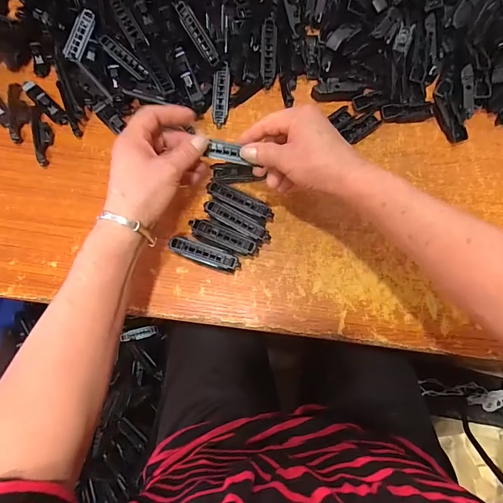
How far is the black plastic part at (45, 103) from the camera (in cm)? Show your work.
Endpoints: (24, 82), (67, 124)
True size ≈ 7.4 cm
Apparent size = √((67 − 24)² + (124 − 82)²) = 60 px
Focal length ≈ 350 px
Depth = focal length × true size / apparent size = 350 × 7.4 / 60 = 43.2 cm
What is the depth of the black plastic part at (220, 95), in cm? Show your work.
Endpoints: (223, 62), (220, 128)
True size ≈ 8.2 cm
Apparent size = √((223 − 220)² + (128 − 62)²) = 66 px
Depth = focal length × true size / apparent size = 350 × 8.2 / 66 = 43.5 cm
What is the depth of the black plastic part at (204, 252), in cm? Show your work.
Endpoints: (169, 242), (239, 267)
True size ≈ 8.4 cm
Apparent size = √((239 − 169)² + (267 − 242)²) = 74 px
Depth = focal length × true size / apparent size = 350 × 8.4 / 74 = 39.7 cm
